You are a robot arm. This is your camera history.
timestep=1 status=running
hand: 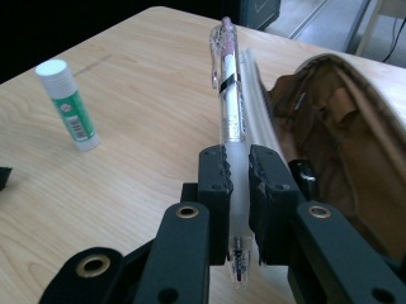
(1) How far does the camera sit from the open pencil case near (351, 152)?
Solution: 20.2 cm.
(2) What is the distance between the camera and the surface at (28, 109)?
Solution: 35.9 cm.
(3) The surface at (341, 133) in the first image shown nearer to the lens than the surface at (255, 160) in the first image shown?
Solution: Nope.
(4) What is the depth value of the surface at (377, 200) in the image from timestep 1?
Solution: 17.4 cm.
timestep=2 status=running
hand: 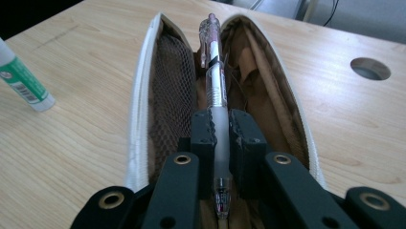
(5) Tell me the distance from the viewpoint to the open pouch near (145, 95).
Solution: 10.1 cm.
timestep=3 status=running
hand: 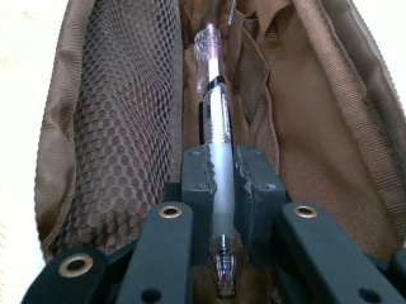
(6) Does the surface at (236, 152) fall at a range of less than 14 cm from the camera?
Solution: Yep.
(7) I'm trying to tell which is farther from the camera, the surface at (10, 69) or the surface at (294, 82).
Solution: The surface at (10, 69).
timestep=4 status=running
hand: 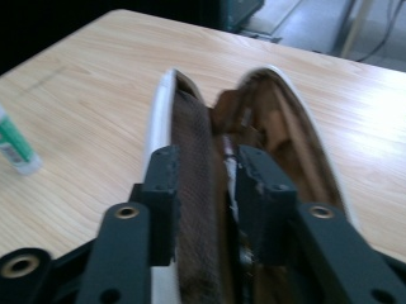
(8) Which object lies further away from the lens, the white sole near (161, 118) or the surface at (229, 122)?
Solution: The surface at (229, 122).
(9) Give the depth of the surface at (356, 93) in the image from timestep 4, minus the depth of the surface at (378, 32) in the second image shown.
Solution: -105.3 cm.
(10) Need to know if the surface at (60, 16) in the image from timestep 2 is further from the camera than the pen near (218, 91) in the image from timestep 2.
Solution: Yep.
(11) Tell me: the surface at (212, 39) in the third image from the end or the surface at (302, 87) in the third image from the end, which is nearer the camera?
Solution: The surface at (212, 39) in the third image from the end.
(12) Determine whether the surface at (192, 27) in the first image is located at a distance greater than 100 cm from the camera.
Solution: Nope.
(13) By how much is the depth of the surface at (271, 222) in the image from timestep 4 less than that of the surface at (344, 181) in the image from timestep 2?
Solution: 11.9 cm.
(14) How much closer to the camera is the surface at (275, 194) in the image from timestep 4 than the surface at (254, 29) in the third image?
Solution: 7.0 cm.
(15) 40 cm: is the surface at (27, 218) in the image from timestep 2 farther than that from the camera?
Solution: Nope.
